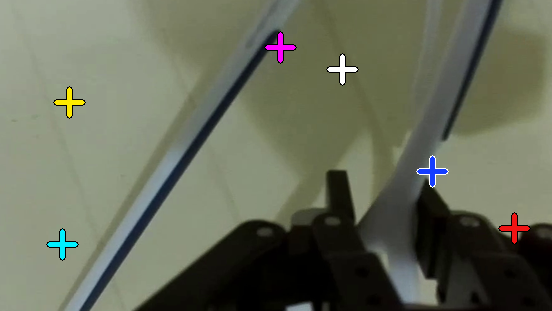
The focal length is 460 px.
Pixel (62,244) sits 11 inches from the camera.
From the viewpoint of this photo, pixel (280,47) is 9 inches away.
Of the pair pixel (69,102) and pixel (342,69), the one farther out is pixel (69,102).
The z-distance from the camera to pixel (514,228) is 8 inches.
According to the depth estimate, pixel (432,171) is 8 inches from the camera.
